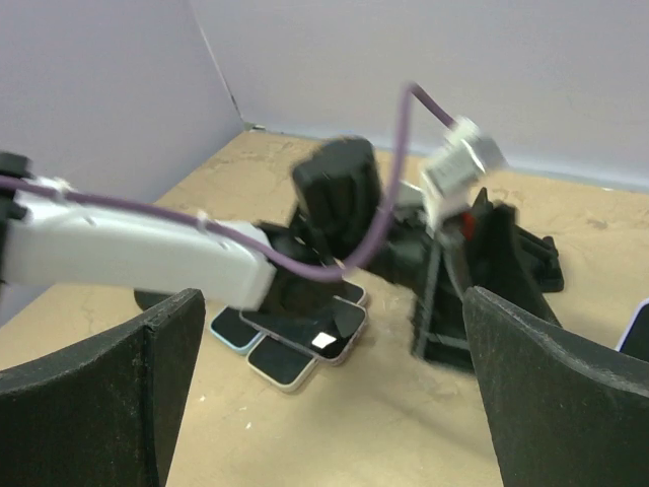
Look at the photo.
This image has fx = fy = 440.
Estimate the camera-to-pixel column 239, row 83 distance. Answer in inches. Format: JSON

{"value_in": 35.5}

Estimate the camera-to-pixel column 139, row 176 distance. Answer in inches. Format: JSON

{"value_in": 32.8}

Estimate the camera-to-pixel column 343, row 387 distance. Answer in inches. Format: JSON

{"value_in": 17.7}

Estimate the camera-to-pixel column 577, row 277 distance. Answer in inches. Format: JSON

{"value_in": 18.3}

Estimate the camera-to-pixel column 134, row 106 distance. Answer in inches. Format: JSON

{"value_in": 31.3}

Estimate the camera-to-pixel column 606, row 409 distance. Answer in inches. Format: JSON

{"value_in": 2.7}

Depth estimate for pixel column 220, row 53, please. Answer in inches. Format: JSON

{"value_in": 34.3}

